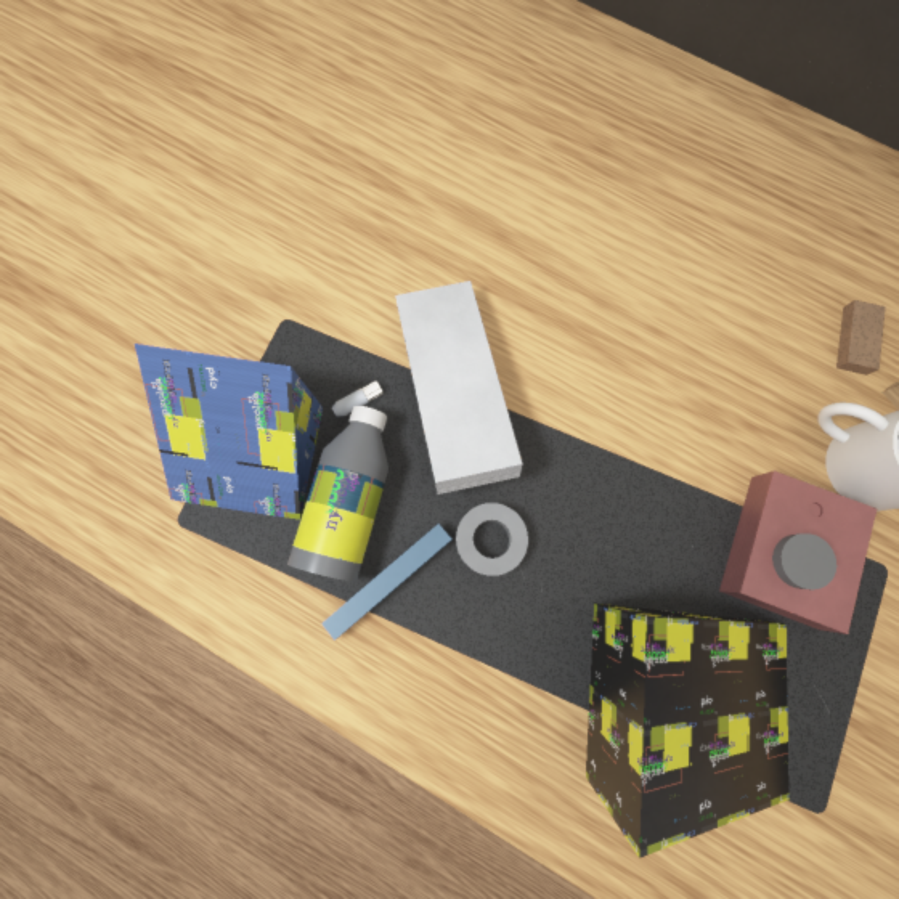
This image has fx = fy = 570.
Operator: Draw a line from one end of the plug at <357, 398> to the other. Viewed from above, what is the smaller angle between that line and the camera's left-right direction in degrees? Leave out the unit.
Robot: 30
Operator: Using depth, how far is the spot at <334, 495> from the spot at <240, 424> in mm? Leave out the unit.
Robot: 93
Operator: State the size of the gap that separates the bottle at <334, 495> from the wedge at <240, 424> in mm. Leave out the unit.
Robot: 12
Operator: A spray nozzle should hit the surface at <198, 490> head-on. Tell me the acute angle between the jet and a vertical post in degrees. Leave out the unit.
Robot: 47
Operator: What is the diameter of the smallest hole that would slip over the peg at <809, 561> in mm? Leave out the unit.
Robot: 43
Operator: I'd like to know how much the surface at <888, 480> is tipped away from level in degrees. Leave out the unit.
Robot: 90
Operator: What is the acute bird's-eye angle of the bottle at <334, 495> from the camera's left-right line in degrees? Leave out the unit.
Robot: 75
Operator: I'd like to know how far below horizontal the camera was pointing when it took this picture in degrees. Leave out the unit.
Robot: 78
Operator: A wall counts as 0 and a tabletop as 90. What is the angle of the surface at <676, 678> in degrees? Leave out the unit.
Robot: 51
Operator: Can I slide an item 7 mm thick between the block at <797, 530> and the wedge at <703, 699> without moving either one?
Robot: no
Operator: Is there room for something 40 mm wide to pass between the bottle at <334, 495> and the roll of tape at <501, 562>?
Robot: yes
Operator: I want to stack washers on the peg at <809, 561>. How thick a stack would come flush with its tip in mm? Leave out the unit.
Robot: 12
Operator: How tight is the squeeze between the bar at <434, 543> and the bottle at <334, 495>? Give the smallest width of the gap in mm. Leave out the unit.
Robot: 8
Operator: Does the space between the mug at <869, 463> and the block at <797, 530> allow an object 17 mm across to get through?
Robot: no
